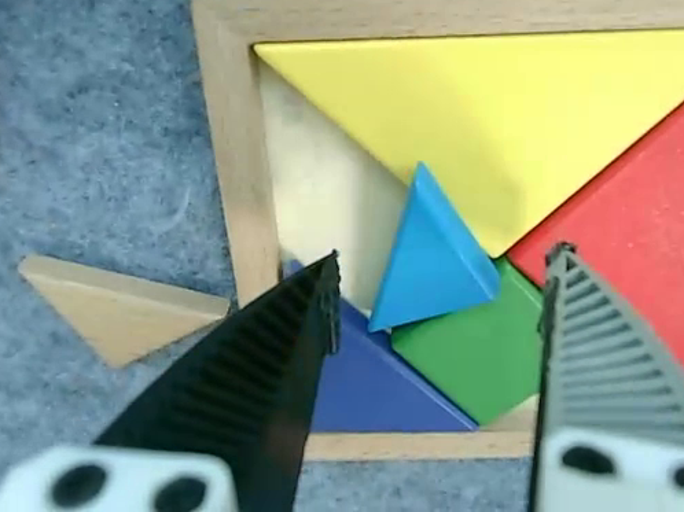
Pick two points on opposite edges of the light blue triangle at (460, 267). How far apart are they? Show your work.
Actual size ≈ 2.5 cm
Endpoints: (392, 246), (498, 279)
Apparent size = √((498 − 392)² + (279 − 246)²) = 111 px
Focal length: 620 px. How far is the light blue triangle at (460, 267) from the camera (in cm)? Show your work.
Depth = focal length × actual size / apparent size = 620 × 2.5 / 111 = 14.0 cm
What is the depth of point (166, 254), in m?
0.149
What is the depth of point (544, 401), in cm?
8.5
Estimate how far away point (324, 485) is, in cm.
18.0
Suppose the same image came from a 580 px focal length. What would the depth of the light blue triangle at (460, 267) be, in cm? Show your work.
Depth = focal length × actual size / apparent size = 580 × 2.5 / 111 = 13.1 cm
